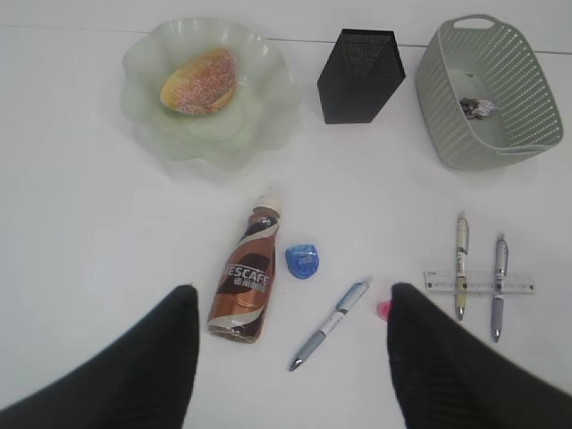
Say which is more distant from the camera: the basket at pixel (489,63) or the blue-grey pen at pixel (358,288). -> basket
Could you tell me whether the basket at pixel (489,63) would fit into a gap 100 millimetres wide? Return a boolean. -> False
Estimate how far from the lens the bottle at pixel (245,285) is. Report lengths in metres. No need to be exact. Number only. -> 0.46
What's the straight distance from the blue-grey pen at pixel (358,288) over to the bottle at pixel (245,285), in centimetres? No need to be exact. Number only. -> 15
